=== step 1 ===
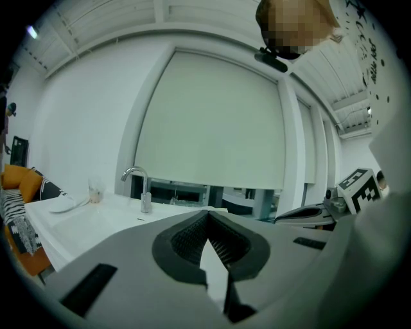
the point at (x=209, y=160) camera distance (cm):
80.9
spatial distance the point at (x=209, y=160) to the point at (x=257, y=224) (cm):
74.8
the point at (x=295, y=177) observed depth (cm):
81.9
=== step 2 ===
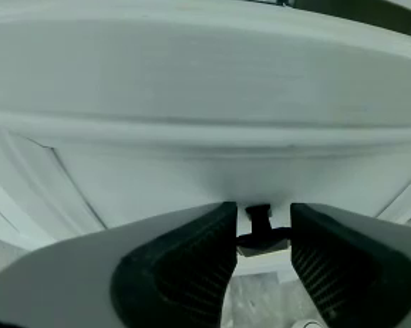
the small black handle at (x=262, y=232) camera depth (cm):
11.0
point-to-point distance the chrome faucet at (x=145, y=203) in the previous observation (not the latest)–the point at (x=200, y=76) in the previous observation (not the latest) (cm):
125.0
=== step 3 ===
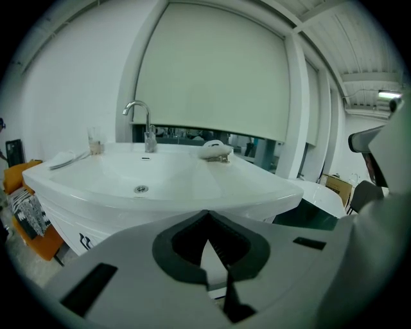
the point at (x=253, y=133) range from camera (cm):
84.3
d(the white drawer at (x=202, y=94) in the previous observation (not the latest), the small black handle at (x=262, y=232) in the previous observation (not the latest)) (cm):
7.7
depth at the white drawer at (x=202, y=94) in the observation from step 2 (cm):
6.9
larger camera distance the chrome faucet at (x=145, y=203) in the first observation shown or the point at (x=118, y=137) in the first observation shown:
point at (x=118, y=137) in the first observation shown
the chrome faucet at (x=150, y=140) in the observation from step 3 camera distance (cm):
43.6
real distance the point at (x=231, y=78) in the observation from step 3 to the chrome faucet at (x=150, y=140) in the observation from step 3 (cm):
80.5
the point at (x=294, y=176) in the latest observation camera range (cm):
94.4
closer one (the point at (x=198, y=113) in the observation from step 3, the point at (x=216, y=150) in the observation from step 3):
point at (x=216, y=150) in the observation from step 3
